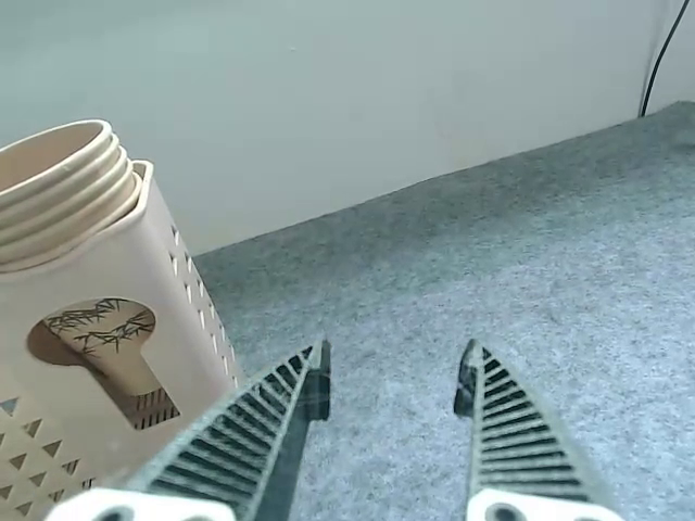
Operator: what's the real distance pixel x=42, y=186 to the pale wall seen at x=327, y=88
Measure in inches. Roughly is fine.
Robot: 12
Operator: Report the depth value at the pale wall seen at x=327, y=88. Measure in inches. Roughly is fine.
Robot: 17
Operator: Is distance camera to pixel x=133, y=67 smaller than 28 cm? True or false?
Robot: False
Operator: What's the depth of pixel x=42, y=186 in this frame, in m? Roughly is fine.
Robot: 0.17
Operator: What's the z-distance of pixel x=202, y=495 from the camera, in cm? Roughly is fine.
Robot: 8
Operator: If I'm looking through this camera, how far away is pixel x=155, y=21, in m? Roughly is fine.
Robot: 0.38
